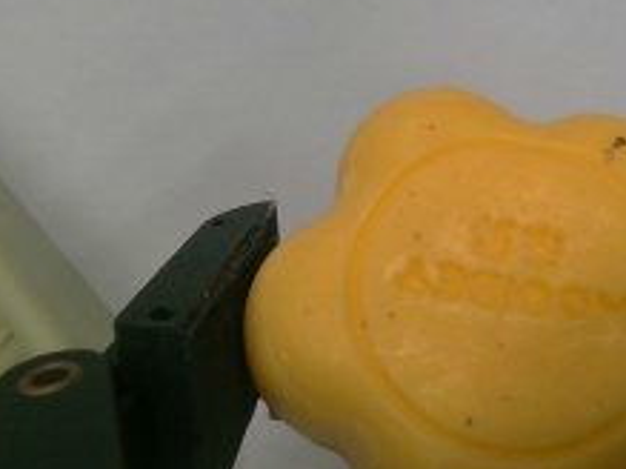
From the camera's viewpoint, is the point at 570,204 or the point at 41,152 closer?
the point at 570,204

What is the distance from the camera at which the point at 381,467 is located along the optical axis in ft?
0.209

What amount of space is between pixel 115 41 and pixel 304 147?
0.223 ft

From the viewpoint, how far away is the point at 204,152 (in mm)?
178

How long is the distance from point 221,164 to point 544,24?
10.3 centimetres

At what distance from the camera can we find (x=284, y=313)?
70 millimetres

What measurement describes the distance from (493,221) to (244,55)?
13.7 cm

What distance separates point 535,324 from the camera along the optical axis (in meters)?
0.061

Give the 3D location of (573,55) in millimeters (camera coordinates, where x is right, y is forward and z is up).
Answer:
(76, 169, 52)

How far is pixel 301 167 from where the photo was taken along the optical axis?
0.173m

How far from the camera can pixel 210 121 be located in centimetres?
18.1

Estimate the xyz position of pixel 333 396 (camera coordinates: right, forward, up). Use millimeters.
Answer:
(2, 66, -17)

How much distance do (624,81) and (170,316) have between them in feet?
0.493

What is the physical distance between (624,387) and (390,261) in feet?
0.090

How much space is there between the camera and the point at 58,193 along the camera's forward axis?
0.181 m

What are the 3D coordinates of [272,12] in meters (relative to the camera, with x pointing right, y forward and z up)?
(-0.012, 0.188, 0.067)

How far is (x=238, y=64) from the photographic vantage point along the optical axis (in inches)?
7.27

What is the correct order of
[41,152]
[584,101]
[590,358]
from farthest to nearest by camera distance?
[41,152], [584,101], [590,358]

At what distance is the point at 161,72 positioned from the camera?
0.187m

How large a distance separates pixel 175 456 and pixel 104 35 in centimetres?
15.6

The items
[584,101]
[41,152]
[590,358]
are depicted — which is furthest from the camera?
[41,152]

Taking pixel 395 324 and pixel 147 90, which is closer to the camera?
pixel 395 324

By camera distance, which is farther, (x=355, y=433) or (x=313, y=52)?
(x=313, y=52)
